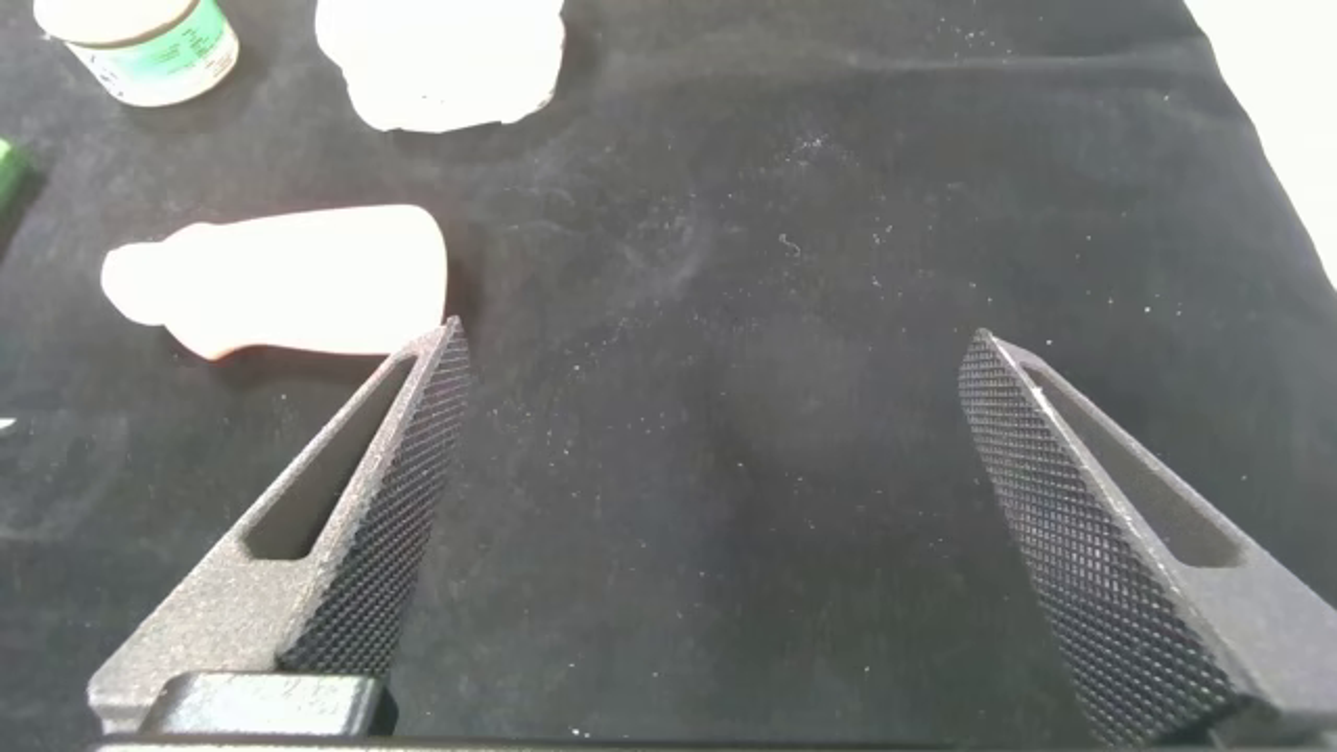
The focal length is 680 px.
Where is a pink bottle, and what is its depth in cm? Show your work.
Position in the image: (283, 278)
Endpoints: (103, 289), (448, 277)
Apparent size = √((448 - 103)² + (289 - 277)²) = 345 px
Physical size ≈ 12.6 cm
Distance from the camera = focal length × physical size / apparent size = 680 × 12.6 / 345 = 24.8 cm
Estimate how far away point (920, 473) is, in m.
0.221
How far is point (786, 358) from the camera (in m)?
0.241
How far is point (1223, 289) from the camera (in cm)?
25.1
